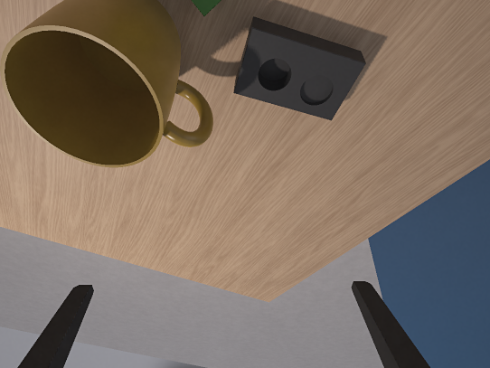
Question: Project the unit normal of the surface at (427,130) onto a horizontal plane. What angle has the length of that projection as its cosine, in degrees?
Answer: 90 deg

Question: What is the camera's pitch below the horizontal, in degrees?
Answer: 45 deg

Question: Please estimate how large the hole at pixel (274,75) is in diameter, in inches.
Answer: 0.9 inches

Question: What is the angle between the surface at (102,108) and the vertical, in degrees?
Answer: 4 deg

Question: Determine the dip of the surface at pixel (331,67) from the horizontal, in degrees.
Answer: 0 deg

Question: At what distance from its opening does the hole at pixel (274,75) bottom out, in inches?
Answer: 0.6 inches

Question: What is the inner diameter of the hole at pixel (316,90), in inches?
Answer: 0.9 inches

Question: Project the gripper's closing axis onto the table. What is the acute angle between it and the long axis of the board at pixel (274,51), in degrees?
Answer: 14 deg

